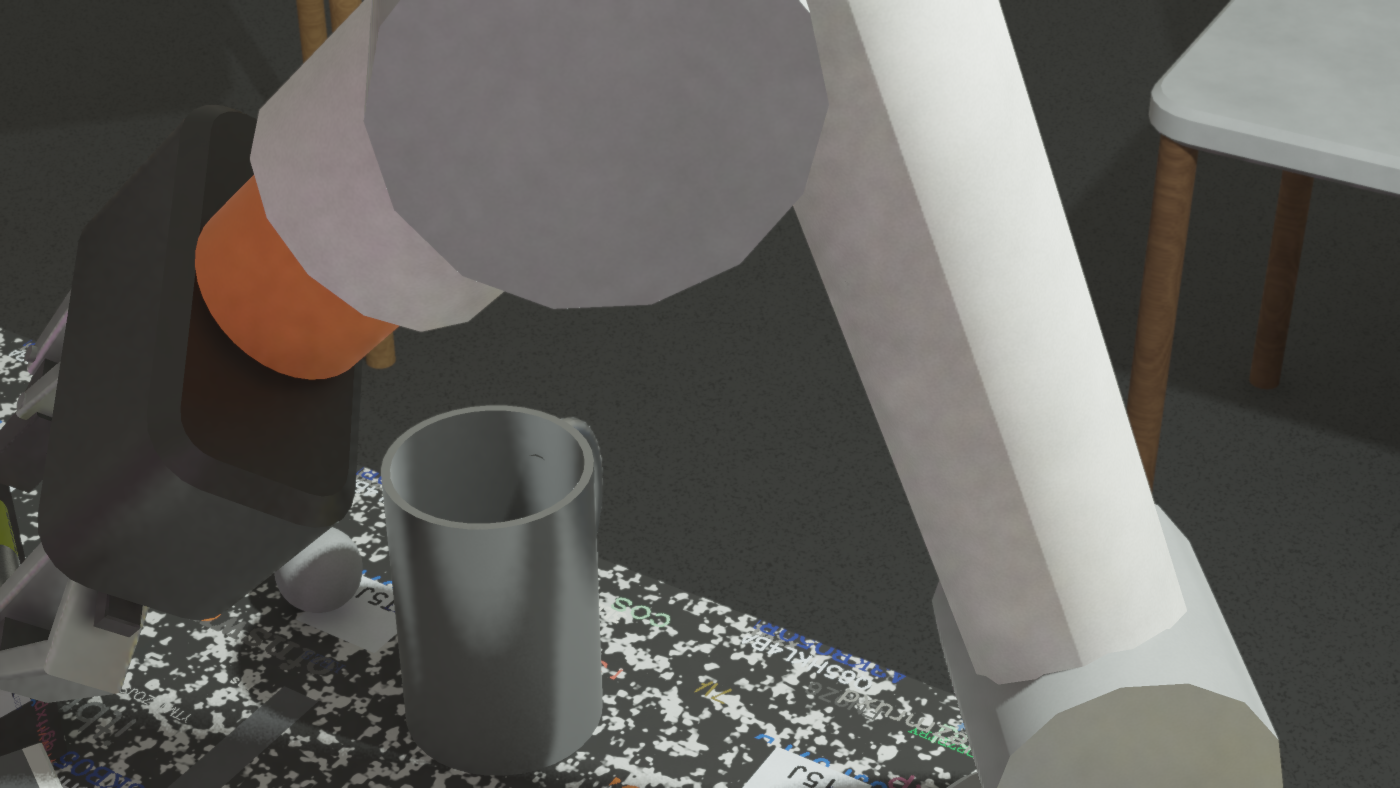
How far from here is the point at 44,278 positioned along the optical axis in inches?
89.65

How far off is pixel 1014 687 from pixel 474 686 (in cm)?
21.1

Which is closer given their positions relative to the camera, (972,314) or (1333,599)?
(972,314)

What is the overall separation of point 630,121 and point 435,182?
36 millimetres

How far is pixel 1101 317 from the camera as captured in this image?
2.21 meters

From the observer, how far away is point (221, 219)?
1.542ft

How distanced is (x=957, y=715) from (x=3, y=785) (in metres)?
0.40

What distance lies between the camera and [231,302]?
0.47m

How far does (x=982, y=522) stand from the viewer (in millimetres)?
563

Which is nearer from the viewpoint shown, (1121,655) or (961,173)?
(961,173)

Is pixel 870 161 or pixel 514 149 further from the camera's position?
pixel 870 161

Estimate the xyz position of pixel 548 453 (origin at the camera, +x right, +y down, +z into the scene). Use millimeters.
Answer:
(-51, 20, 759)

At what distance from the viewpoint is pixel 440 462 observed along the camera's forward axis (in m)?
0.76

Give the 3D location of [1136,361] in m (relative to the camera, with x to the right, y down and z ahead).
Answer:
(0.332, -0.025, 1.700)

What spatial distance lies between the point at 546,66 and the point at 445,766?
0.43 m

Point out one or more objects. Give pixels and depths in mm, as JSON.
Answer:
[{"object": "ball", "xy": [322, 574], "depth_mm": 812}]

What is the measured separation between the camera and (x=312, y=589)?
2.666 ft

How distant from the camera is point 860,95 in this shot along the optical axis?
0.49 m
